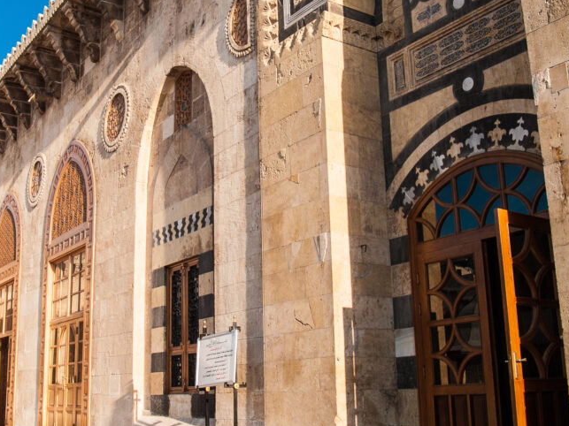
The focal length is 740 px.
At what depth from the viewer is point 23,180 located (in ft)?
48.2

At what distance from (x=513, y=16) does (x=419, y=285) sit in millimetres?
2302

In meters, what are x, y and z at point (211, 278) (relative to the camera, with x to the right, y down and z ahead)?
(-0.82, 0.74, 8.40)

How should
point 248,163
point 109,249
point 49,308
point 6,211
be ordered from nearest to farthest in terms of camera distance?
point 248,163
point 109,249
point 49,308
point 6,211

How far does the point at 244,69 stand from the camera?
26.3ft

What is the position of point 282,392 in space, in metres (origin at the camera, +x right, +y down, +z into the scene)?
(-0.02, 1.59, 6.59)

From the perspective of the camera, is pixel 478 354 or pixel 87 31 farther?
pixel 87 31

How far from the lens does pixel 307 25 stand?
6.94m

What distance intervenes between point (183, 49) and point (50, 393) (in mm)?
6376

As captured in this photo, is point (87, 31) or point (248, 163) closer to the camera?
point (248, 163)

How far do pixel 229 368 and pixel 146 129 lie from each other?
14.0 ft

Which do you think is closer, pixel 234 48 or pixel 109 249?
pixel 234 48

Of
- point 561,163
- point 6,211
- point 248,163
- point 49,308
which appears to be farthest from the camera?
point 6,211

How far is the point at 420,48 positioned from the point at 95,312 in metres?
6.37

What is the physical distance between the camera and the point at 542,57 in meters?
4.80

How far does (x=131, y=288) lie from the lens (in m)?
9.70

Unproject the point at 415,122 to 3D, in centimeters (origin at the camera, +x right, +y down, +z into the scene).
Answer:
(115, -80, 656)

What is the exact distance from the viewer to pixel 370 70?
23.0 feet

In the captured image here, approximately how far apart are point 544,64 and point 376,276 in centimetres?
246

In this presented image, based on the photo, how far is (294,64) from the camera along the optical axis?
23.0 ft

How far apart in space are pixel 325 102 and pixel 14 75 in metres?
9.57

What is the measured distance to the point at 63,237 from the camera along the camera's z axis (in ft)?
40.4

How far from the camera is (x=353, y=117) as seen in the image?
22.2ft
